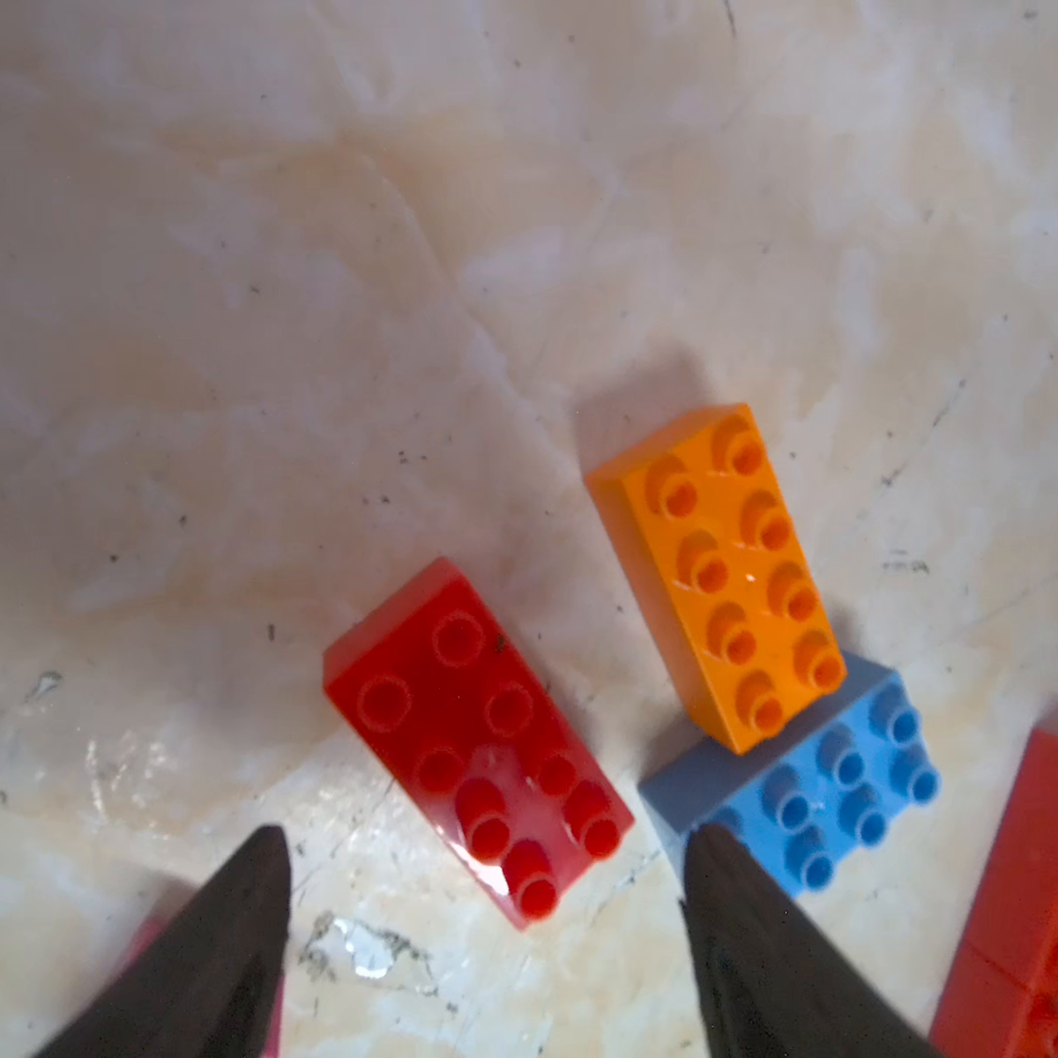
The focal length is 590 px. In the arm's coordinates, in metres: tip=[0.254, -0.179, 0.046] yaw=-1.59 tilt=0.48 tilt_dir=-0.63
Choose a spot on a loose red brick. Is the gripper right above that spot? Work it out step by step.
Loose red brick: pixel (476, 743)
Going straight down, the gripper lands at: (459, 811)
Offset right in the image ≈ 0.005 m
Offset up in the image ≈ 0.010 m
Image right, in the arm's axes = (cos(yaw), sin(yaw)) = (cos(-1.59), sin(-1.59)) = (-0.019, -1.000)
Image up, in the arm's axes = (-sin(yaw), cos(yaw)) = (1.000, -0.019)
Move = offset right × image right + offset up × image up = 0.005 × (-0.019, -1.000) + 0.010 × (1.000, -0.019) = (0.010, -0.005) m
New position = tip + move = (0.254, -0.179) + (0.010, -0.005) = (0.264, -0.184) m
Distance to move = √(0.010² + (-0.005)²) = 0.011 m
Lined up (within 0.02 m)? 0.011 < 0.02, so yes
